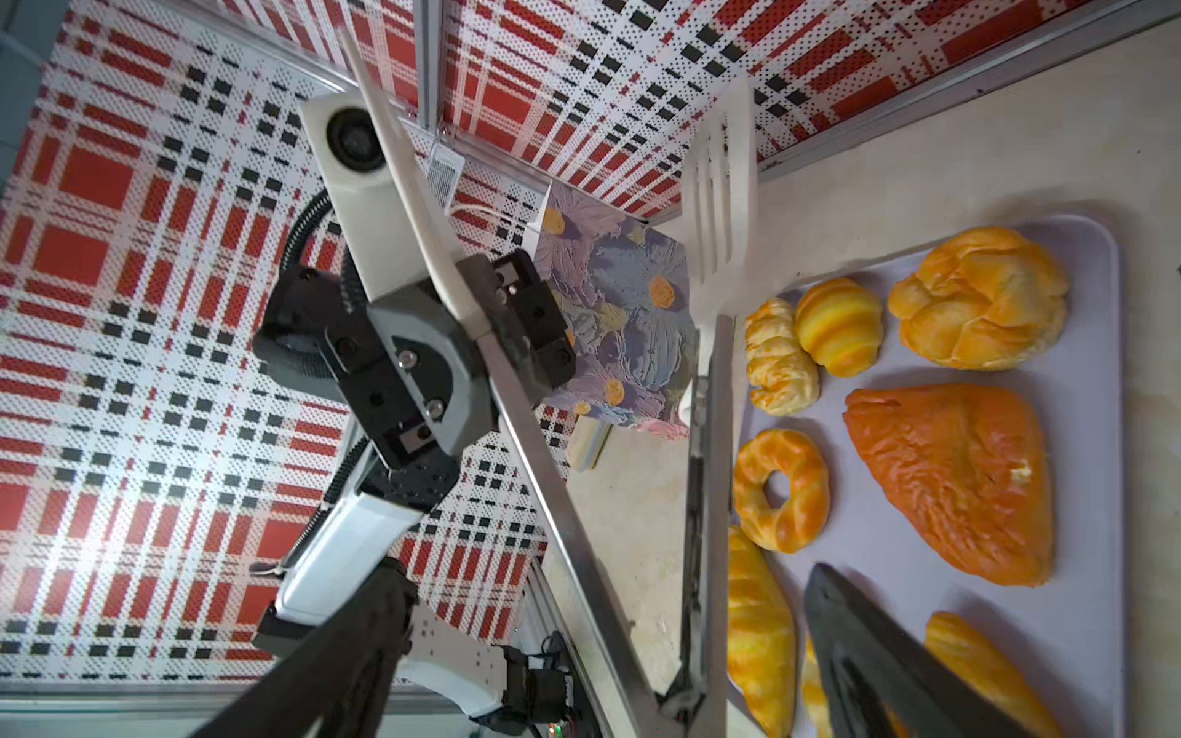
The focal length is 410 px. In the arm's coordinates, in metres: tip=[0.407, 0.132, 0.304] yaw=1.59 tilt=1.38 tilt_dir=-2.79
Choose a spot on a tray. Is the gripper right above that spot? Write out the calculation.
Tray: pixel (1055, 626)
Spot straight below the gripper: (722, 615)
Error right in the image ≈ -0.003 m
Error up in the image ≈ 0.019 m, after correcting for the viewing angle (in raw pixels, the point is below the landing spot)
Image right, in the arm's axes = (cos(yaw), sin(yaw)) = (cos(1.59), sin(1.59)) = (-0.019, 1.000)
Image up, in the arm's axes = (-sin(yaw), cos(yaw)) = (-1.000, -0.019)
Move = error right × image right + error up × image up = -0.003 × (-0.019, 1.000) + 0.019 × (-1.000, -0.019) = (-0.019, -0.003) m
New position = tip + move = (0.407, 0.132) + (-0.019, -0.003) = (0.388, 0.129) m
Length of the move = √((-0.019)² + (-0.003)²) = 0.019 m
Lined up (within 0.02 m)? 0.019 < 0.02, so yes
